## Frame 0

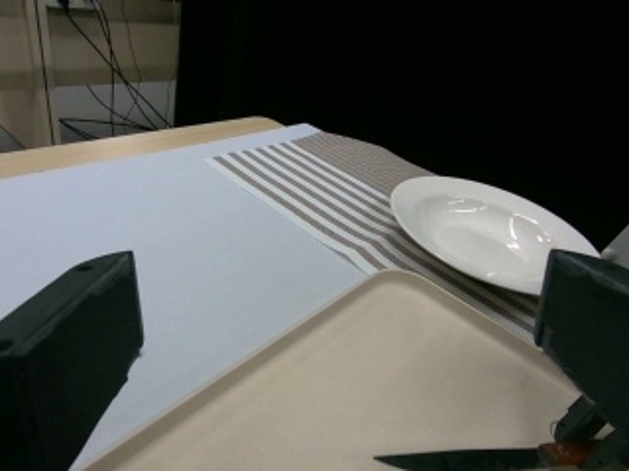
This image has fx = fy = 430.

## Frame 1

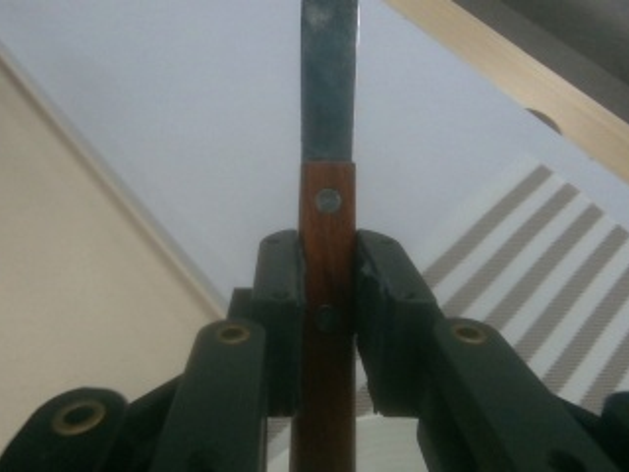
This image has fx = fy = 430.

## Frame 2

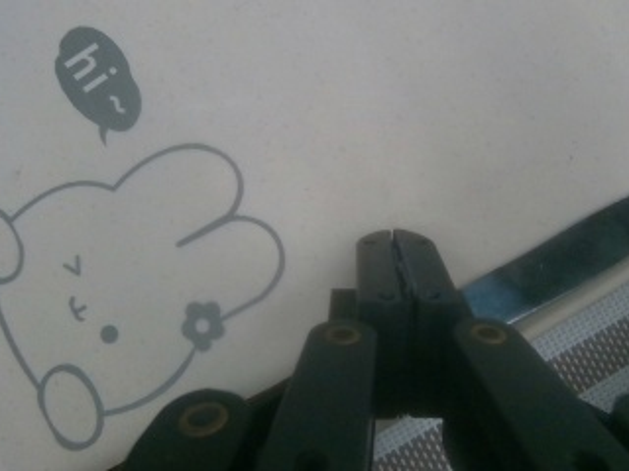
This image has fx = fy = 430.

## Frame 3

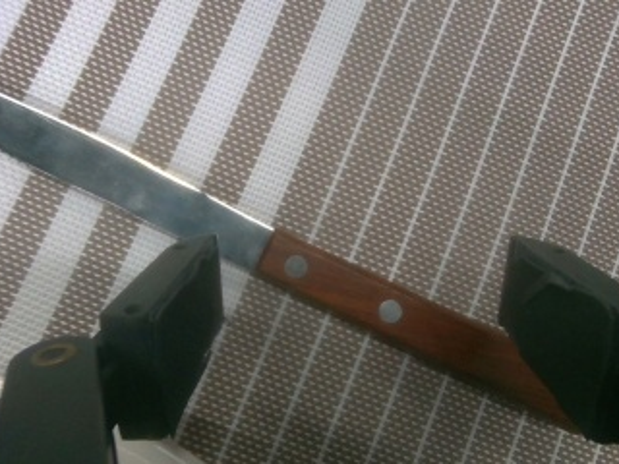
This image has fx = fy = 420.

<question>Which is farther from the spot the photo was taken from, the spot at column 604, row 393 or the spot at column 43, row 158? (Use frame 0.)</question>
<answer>The spot at column 43, row 158</answer>
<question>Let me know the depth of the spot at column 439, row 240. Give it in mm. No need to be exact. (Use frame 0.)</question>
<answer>~437 mm</answer>
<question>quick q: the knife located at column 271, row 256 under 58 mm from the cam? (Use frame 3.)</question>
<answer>No</answer>
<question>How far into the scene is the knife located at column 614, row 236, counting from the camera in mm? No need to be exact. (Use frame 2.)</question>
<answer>~111 mm</answer>
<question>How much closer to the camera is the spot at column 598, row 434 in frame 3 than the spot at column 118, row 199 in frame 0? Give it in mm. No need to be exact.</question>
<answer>332 mm</answer>
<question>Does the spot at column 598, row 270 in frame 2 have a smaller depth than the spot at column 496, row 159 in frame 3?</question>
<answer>Yes</answer>
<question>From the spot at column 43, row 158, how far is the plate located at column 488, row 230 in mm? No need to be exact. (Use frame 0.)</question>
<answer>~487 mm</answer>
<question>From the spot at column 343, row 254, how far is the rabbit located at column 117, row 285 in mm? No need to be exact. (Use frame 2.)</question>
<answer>~61 mm</answer>
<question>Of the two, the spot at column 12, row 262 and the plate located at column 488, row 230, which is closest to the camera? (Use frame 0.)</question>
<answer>The spot at column 12, row 262</answer>
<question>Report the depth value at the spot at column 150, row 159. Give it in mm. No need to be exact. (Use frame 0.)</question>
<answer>~478 mm</answer>
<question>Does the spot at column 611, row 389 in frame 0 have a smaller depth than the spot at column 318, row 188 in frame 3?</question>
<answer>Yes</answer>
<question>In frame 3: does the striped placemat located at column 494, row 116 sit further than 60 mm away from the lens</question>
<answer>Yes</answer>
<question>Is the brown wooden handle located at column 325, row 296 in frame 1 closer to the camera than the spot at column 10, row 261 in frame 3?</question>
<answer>Yes</answer>
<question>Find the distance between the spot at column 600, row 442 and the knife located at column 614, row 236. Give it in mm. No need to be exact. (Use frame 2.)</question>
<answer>~86 mm</answer>
